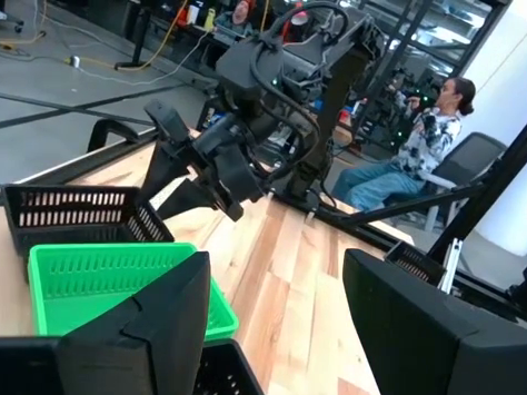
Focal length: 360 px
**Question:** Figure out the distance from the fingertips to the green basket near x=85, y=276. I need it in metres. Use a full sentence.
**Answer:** Measured from the fingertips, the green basket near x=85, y=276 is 0.275 metres away.

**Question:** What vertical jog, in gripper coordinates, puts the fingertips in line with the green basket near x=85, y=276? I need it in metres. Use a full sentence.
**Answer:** The up/down move of the end effector in its own frame that lines it up with the green basket near x=85, y=276 is 0.121 metres down.

